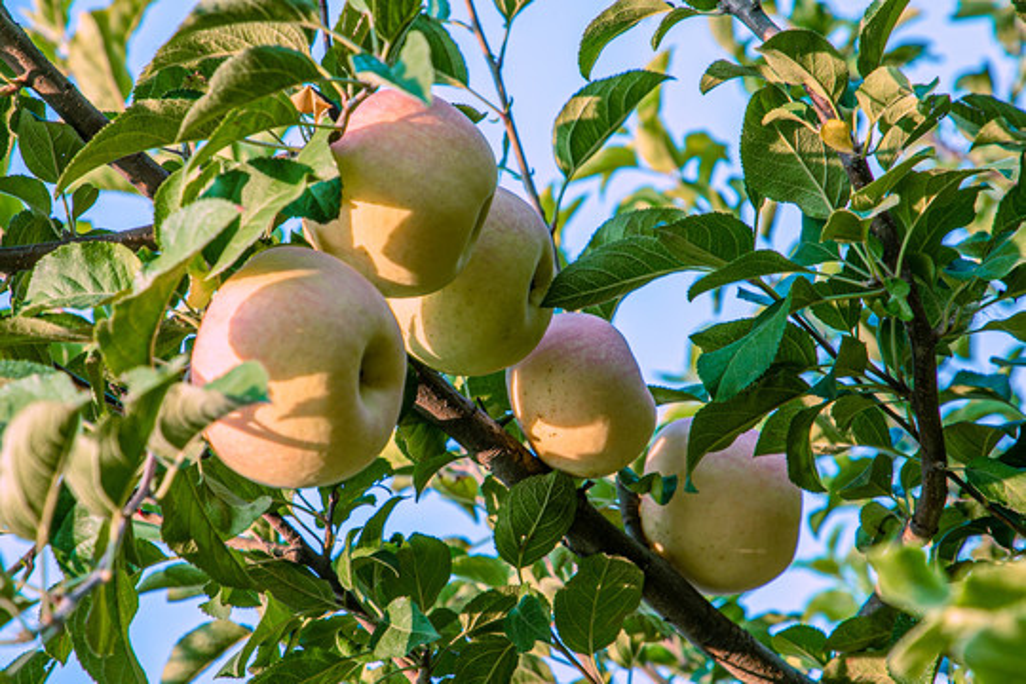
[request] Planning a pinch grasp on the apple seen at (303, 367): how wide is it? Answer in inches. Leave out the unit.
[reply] 3.0
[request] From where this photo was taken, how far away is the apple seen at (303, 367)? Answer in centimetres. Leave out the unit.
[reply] 53.6
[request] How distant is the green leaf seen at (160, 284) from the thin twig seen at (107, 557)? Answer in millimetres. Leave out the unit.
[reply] 95
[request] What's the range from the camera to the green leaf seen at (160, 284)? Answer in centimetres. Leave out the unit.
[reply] 51.8
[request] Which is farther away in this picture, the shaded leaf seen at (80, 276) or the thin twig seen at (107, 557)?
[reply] shaded leaf
